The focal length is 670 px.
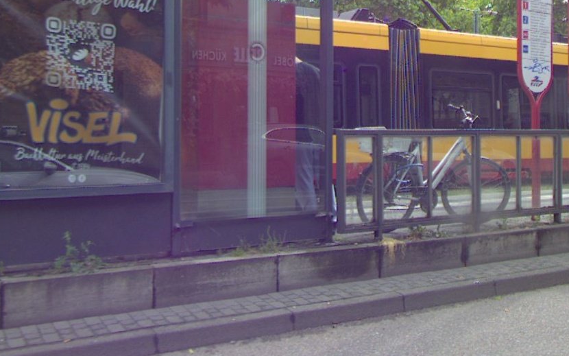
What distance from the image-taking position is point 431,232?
6144mm

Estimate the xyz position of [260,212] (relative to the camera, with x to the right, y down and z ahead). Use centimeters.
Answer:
(-19, 27, 556)

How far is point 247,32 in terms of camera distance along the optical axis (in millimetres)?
5408

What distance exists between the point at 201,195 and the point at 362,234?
1569 mm

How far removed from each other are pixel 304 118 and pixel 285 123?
0.39 metres

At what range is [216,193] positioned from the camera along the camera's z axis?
5.47m

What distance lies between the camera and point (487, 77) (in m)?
14.6

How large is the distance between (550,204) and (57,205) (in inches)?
196

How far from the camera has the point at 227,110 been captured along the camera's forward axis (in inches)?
216

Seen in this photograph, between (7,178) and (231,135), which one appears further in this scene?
(231,135)

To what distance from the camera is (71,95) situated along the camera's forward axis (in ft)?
15.5

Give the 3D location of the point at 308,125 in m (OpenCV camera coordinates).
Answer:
(0.22, -0.46, 6.06)

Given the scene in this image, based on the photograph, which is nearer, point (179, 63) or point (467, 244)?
point (179, 63)

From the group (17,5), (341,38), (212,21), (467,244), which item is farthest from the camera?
(341,38)

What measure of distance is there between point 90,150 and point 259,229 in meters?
1.41

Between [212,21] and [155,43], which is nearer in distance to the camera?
[155,43]

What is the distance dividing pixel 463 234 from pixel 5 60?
13.7 ft

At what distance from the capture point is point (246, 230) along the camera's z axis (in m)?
5.47

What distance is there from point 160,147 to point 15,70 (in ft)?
3.70

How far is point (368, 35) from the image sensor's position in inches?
509

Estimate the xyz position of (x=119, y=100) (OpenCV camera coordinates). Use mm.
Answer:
(-1216, -554, 4969)

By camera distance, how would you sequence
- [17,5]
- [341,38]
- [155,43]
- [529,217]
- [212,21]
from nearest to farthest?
[17,5] < [155,43] < [212,21] < [529,217] < [341,38]

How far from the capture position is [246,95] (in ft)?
17.9
